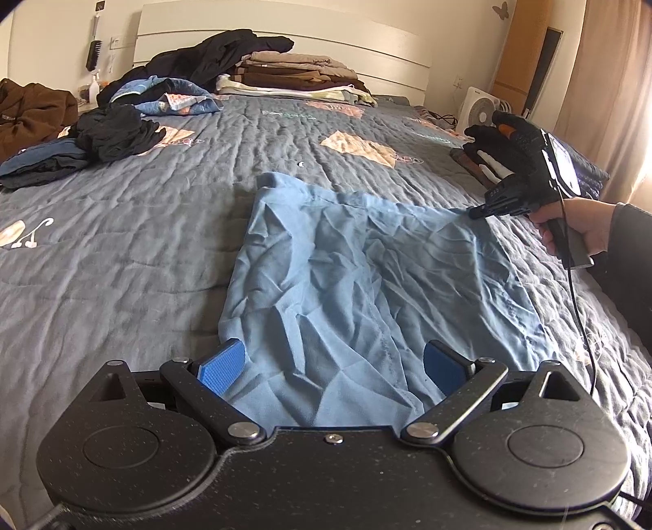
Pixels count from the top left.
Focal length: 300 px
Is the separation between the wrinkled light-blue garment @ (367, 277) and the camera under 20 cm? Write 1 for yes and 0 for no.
0
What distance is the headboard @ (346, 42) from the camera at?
Depth: 132.8 cm.
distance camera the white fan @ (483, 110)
It's 151.7 cm away.
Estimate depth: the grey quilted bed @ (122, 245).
Somewhere near 28.6 cm.
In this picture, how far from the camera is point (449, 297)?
It's about 31.9 cm away.
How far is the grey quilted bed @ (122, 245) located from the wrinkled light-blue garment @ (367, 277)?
That's roughly 27.8 cm.
